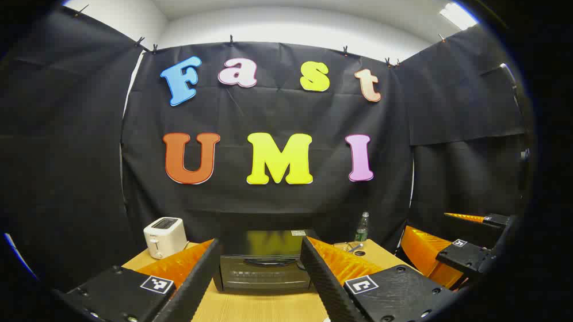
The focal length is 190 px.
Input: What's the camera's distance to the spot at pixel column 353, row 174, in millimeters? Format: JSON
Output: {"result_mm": 920}
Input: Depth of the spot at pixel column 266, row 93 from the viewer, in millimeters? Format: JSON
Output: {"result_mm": 880}
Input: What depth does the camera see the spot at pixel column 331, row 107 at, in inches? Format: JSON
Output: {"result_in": 37.0}
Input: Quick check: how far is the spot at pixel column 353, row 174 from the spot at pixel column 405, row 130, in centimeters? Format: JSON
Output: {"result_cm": 47.9}
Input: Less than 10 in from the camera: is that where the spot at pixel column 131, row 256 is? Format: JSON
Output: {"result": false}
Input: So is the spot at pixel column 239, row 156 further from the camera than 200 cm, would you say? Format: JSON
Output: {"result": false}
